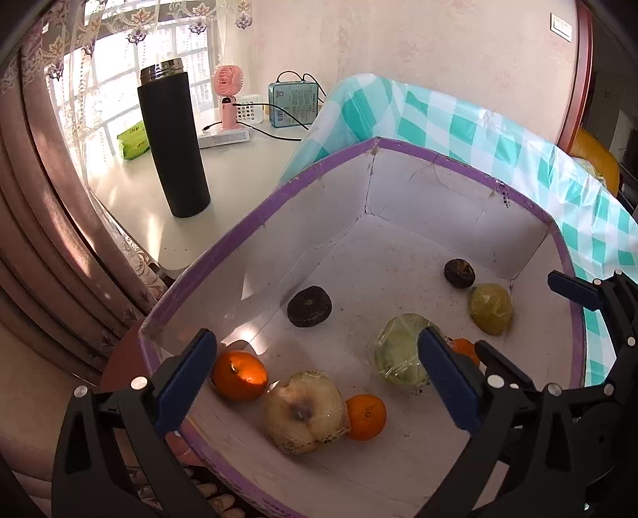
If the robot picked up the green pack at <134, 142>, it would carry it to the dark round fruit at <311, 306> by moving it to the right in the frame.
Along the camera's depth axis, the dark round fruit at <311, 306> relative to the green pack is closer.
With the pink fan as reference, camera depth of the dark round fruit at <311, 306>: closer.
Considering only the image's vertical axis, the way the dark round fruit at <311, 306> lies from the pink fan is down.
